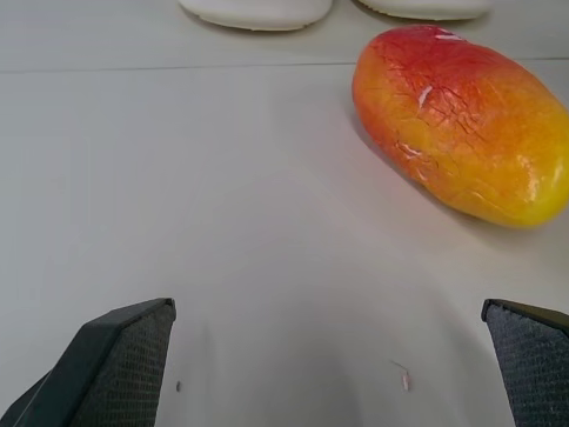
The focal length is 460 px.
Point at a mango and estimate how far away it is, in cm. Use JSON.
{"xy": [464, 122], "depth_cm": 15.7}
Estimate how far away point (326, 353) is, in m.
0.131
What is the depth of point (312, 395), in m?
0.123
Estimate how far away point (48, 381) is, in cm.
6.6
